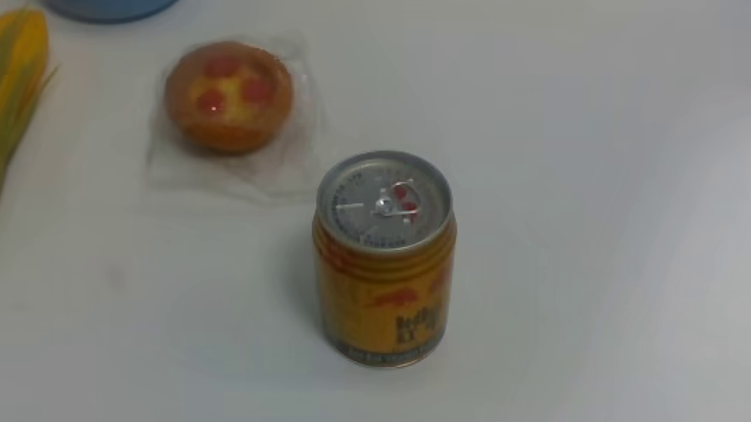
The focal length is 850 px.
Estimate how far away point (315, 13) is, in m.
0.58
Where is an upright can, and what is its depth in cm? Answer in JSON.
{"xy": [386, 260], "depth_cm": 35.9}
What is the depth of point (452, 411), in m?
0.41
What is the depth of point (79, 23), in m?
0.57
